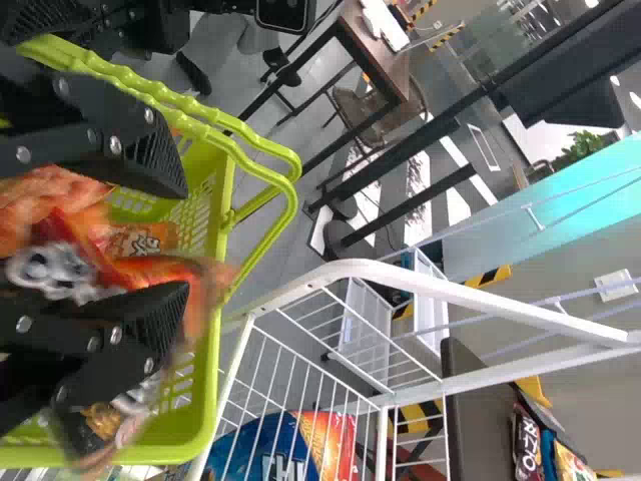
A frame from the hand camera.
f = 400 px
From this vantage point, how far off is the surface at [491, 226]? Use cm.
213.3 cm

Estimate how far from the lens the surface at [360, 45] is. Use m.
1.225 m

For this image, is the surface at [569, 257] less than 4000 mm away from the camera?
Yep

